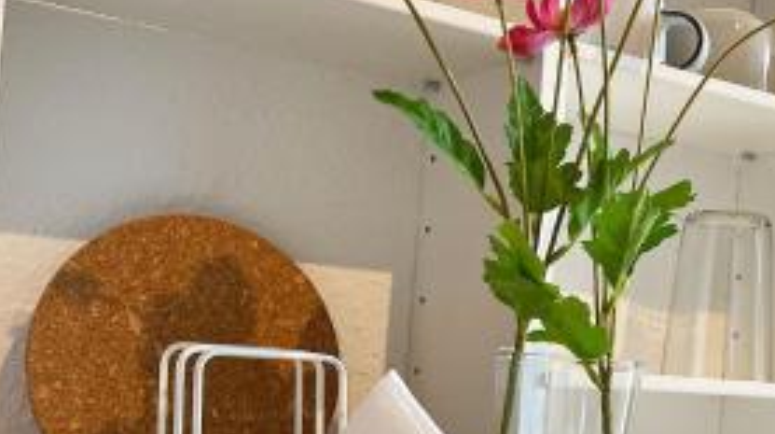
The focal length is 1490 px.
(1) Next: overall length of the glass tumbler. I need it in cm. Leave out the unit.
Solution: 11.8
(2) Roughly how far is the green stem near (432, 49) from the glass tumbler near (723, 298) in the actual scene (cm)? Leave out the unit.
Solution: 39.4
(3) Determine whether the glass tumbler is narrower than 2.8 cm.
Solution: no
(4) How far off is the glass tumbler from whoever took this picture (cm)? Leave out the unit.
Solution: 106.4
